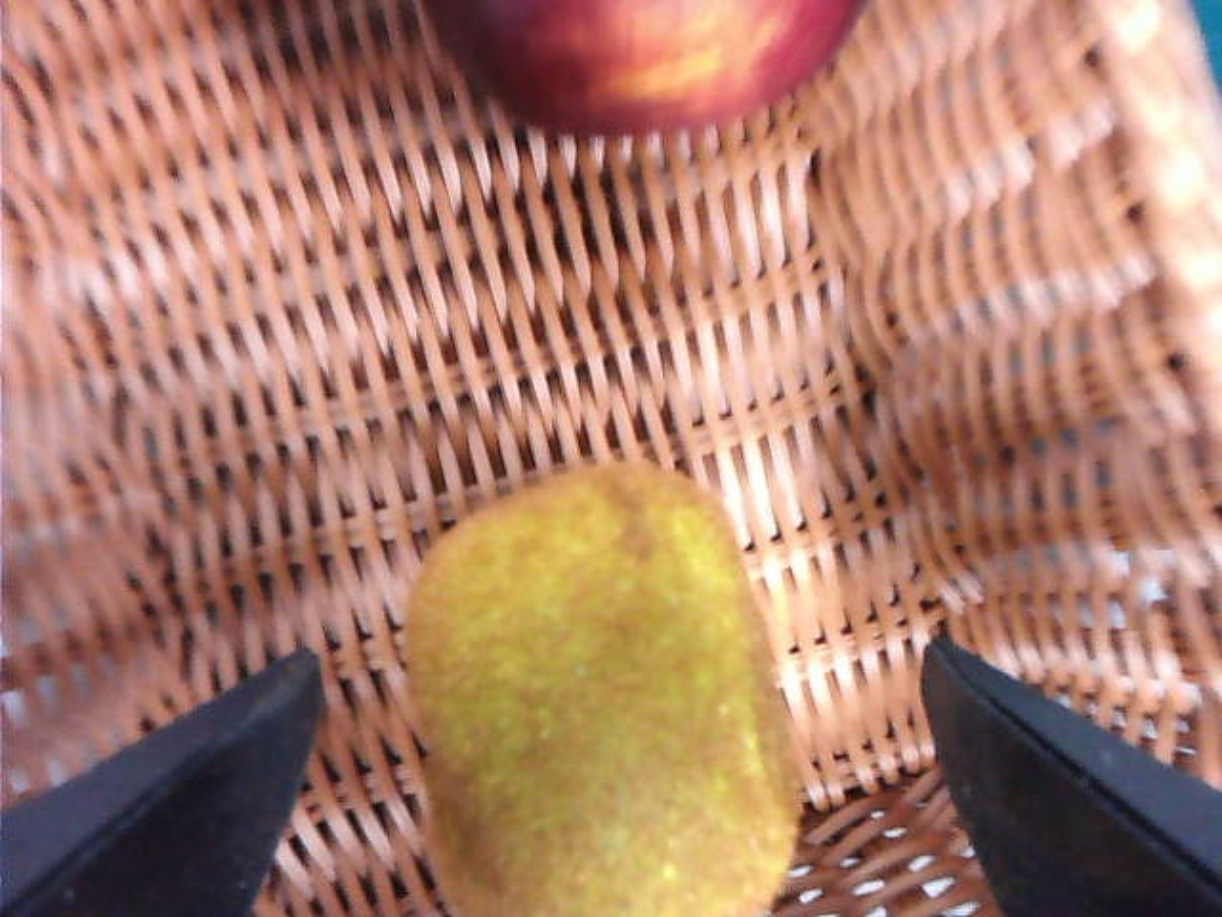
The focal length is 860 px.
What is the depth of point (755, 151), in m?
0.16
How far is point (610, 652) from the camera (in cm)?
11.1
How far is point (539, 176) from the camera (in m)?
0.16
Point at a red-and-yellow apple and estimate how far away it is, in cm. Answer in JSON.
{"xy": [642, 48], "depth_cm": 11.8}
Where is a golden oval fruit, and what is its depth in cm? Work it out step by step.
Pixel: (602, 698)
Edges: (416, 723), (776, 678)
Apparent span = sqrt((776 - 416)**2 + (723 - 678)**2) = 363 px
True span ~ 5.0 cm
Depth = focal length * true span / apparent span = 860 * 5.0 / 363 = 11.8 cm
